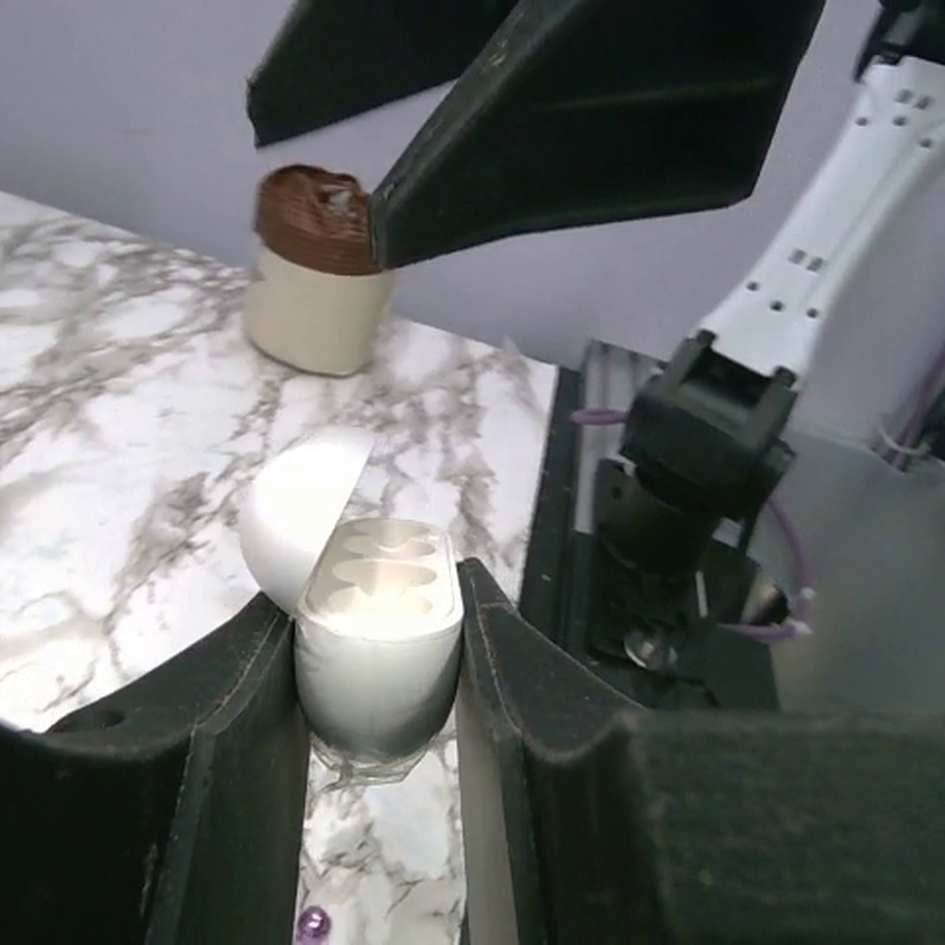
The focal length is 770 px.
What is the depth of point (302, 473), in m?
0.11
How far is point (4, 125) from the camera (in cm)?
74.1
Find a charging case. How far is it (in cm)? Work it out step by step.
Pixel: (367, 585)
Edge pixels: (305, 439), (423, 750)
Size in the image = √((423 - 305)² + (750 - 439)²) = 333 px
Real size ≈ 4.8 cm
Depth = focal length · real size / size in the image = 770 · 4.8 / 333 = 11.1 cm
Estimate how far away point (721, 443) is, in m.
0.40
